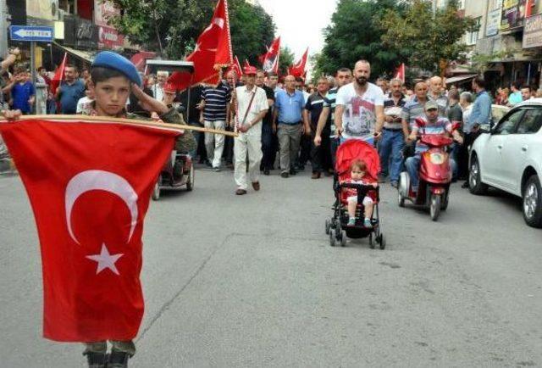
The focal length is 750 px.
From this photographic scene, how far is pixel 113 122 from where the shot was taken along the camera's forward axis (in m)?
3.39

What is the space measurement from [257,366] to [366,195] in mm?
3891

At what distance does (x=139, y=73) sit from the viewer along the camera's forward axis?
146 inches

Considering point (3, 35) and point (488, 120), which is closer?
point (488, 120)

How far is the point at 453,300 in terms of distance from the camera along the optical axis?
600 centimetres

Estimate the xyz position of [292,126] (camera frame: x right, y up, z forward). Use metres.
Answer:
(0.42, 1.12, 14.70)

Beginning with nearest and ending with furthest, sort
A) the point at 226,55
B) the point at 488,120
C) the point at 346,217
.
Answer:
the point at 346,217 < the point at 226,55 < the point at 488,120

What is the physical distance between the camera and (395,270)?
6.98 meters

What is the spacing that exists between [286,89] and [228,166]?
2116 mm

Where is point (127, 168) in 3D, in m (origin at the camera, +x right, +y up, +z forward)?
(-0.66, 0.07, 3.44)

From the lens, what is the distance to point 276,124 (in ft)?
49.6

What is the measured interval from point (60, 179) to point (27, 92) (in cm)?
1375

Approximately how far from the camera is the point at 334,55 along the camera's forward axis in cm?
5059

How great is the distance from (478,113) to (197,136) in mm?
5700

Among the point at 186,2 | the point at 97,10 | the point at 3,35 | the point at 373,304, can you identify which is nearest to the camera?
the point at 373,304

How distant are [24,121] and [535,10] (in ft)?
102

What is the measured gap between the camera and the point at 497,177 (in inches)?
451

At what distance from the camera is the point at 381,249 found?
7910 millimetres

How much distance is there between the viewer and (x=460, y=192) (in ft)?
42.9

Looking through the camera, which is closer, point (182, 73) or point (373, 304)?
point (373, 304)

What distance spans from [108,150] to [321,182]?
1041cm

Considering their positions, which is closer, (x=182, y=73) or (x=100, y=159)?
(x=100, y=159)

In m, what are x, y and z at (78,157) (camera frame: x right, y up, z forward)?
(-0.87, 0.12, 3.37)
